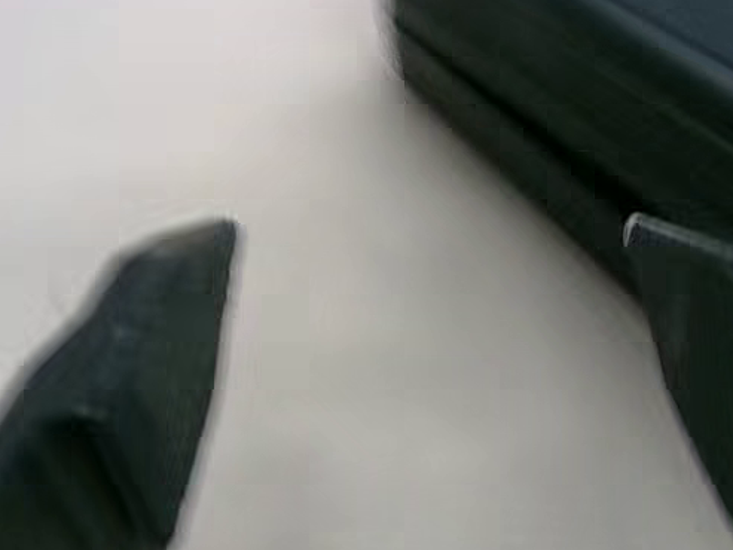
1. Where along the depth axis is the surface at (228, 260), counting from the camera, in mm? No need to be exact.
About 96mm
2. Depth of the surface at (150, 318) from the viewer, in mm? No need to be exact.
About 65mm
3. depth from camera for the surface at (452, 57)
Measure in mm. No need to be exact.
About 180mm
